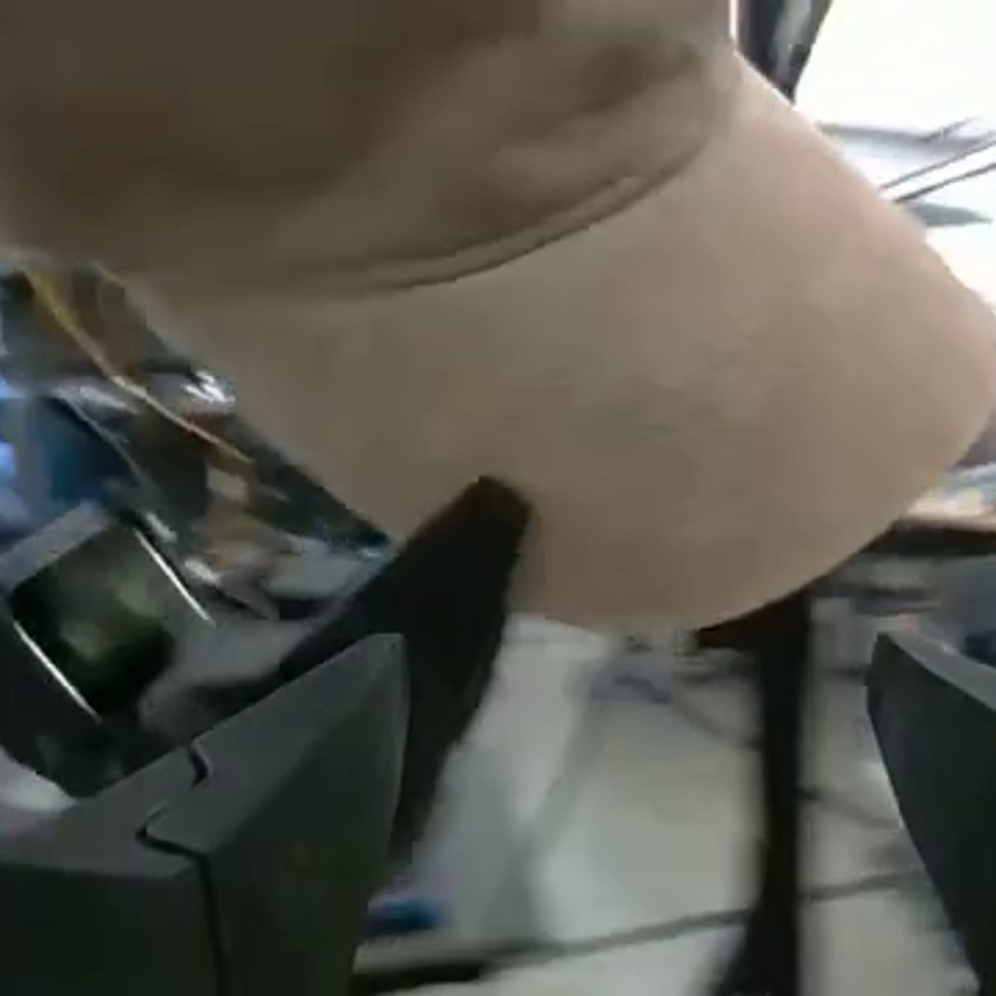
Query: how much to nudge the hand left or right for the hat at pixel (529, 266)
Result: left: 0.6 inches
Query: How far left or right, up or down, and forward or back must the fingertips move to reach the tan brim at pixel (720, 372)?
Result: right: 0.7 inches; up: 1.0 inches; forward: 2.3 inches
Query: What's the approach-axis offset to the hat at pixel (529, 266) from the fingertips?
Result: about 2.3 inches
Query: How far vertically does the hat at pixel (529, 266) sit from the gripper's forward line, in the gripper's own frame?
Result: up: 1.6 inches
